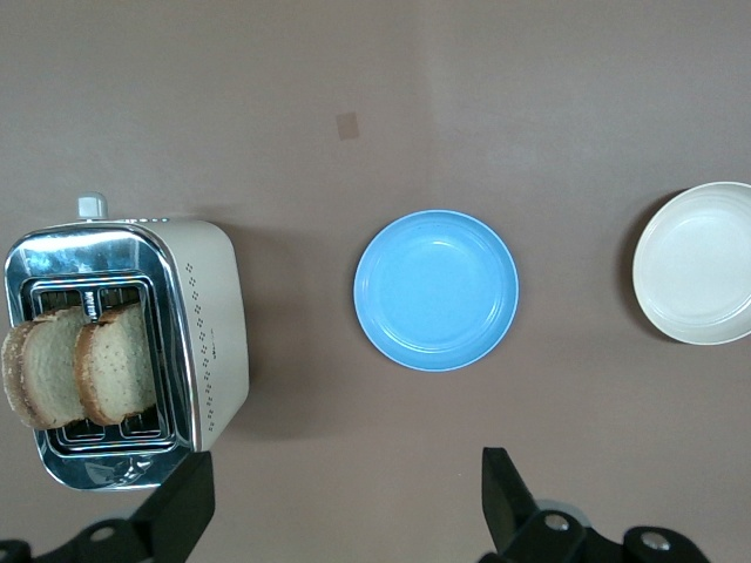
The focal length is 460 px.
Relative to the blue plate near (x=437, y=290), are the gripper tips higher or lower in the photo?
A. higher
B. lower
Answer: B
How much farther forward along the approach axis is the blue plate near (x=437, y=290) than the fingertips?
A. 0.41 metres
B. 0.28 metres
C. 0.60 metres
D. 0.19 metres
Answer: A
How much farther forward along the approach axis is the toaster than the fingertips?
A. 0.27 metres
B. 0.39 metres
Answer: A
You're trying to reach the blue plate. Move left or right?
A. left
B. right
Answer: B
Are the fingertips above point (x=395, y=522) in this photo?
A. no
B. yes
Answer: B
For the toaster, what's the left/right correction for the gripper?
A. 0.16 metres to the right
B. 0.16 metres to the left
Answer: B
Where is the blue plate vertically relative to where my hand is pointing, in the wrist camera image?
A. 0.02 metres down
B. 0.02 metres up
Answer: B
